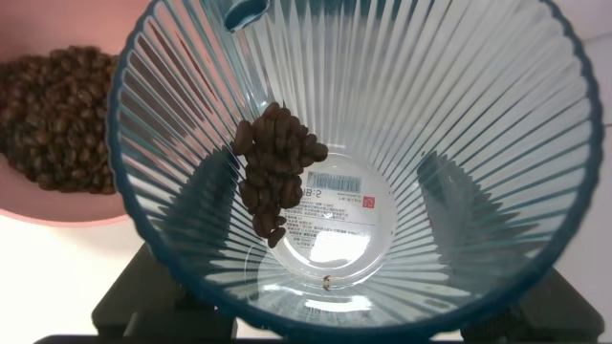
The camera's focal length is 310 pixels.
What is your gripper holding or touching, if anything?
Your gripper appears to be holding a clear, ribbed container with a bluish rim.
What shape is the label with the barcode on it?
Round
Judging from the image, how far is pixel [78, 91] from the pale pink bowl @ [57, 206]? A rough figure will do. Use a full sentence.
Taking depth into account, pixel [78, 91] and the pale pink bowl @ [57, 206] are 78 millimeters apart.
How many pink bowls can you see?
One
